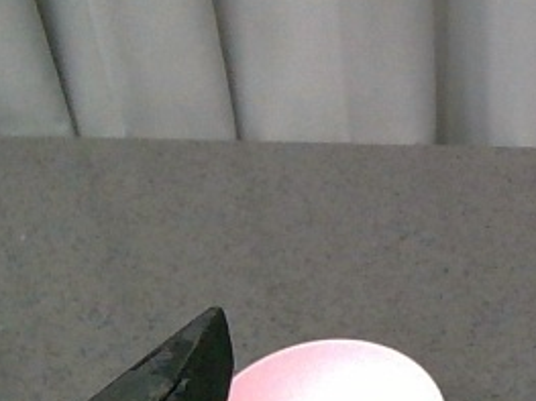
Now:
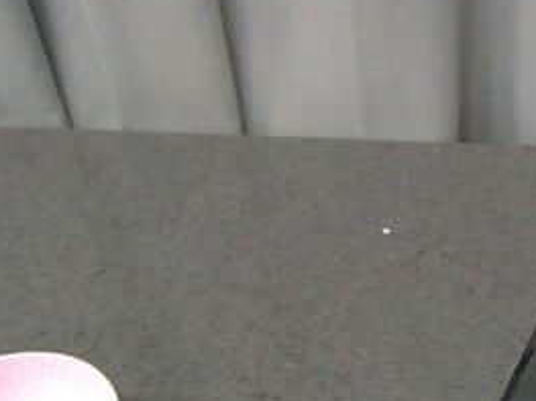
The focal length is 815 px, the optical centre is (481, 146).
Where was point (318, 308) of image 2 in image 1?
[310, 286]
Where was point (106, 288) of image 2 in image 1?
[116, 272]
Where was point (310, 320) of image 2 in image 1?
[302, 296]
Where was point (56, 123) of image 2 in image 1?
[63, 131]
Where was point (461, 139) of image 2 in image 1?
[438, 142]
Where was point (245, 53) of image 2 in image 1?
[240, 64]
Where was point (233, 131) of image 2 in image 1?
[228, 137]
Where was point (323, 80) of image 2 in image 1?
[311, 88]
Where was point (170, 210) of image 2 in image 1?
[172, 206]
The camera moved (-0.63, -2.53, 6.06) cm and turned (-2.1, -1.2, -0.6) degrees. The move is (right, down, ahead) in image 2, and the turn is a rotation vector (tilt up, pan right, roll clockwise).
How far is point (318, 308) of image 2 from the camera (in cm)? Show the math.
Match in image 1: (310, 286)
Lens distortion: small
With the camera's turn undone = (310, 286) rotated by (2.1, 1.2, 0.6) degrees = (327, 253)
Shift in y = 253 - 308 = -55 px
Pixels from centre = 253 - 146 = 107 px
Depth = (focal length × move down - pixels from centre × move ahead) / shift = (815 × (-2.53) - 107 × 6.06) / (-55) = (-2061.95 - 648.42) / (-55) = -2710.37 / (-55) = 49.3 cm
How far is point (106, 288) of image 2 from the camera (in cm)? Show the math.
Match in image 1: (116, 272)
Lens distortion: small
With the camera's turn undone = (116, 272) rotated by (2.1, 1.2, 0.6) degrees = (137, 237)
Shift in y = 237 - 288 = -51 px
Pixels from centre = 237 - 146 = 91 px
Depth = (focal length × move down - pixels from centre × move ahead) / shift = (815 × (-2.53) - 91 × 6.06) / (-51) = (-2061.95 - 551.46) / (-51) = -2613.41 / (-51) = 51.2 cm
